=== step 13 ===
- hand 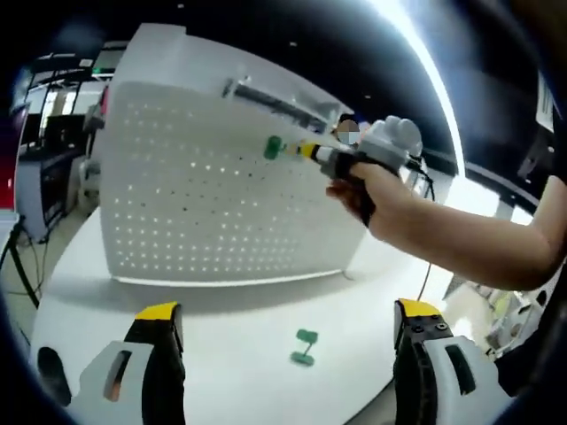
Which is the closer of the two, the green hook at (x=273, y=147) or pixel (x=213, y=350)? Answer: pixel (x=213, y=350)
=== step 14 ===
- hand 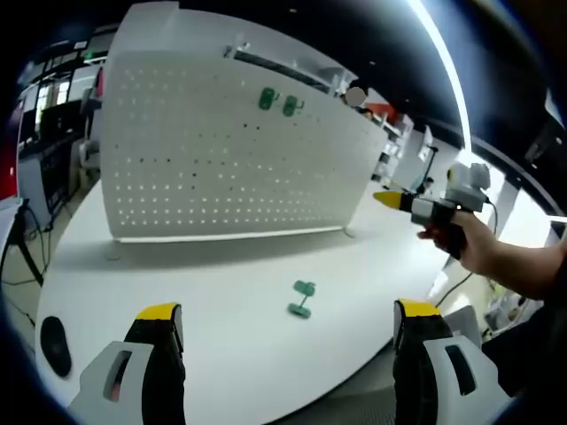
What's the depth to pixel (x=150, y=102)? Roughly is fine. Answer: about 20 centimeters
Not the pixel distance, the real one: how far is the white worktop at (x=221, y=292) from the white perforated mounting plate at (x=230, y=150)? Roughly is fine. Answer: about 26 centimeters
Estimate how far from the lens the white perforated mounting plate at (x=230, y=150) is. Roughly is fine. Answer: about 32 centimeters
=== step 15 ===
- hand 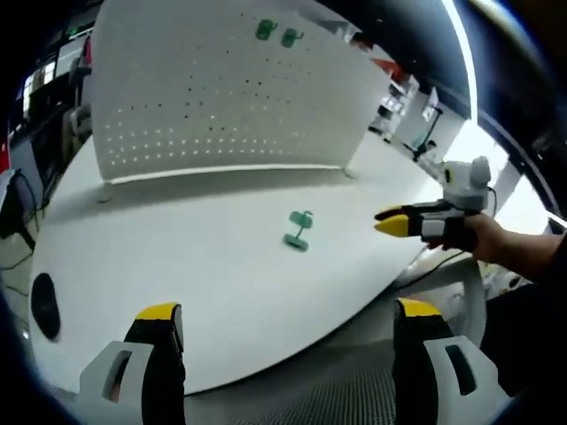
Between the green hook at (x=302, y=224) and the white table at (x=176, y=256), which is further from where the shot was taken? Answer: the green hook
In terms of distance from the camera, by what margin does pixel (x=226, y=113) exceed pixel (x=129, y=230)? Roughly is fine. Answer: about 9 centimeters
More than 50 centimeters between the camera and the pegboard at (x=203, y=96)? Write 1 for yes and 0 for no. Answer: 0
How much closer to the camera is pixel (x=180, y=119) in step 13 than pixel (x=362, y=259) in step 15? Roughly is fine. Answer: 11 centimeters
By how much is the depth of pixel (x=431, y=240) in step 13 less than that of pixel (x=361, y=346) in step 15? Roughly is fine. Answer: 6 centimeters
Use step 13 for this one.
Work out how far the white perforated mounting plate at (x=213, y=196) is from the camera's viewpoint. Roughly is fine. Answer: about 31 centimeters
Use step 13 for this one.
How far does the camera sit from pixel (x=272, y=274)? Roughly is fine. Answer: about 46 centimeters
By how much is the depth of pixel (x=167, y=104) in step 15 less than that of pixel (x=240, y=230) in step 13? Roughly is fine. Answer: 13 centimeters
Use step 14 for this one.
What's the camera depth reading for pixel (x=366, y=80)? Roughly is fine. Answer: about 288 centimeters
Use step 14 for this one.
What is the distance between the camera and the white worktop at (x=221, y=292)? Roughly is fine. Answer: about 30 centimeters
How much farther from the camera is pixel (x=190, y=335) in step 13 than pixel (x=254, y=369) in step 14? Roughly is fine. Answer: 5 centimeters
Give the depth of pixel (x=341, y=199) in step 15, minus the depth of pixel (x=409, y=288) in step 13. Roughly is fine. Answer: -17 centimeters
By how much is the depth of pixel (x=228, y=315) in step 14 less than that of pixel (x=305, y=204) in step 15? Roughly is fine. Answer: 14 centimeters
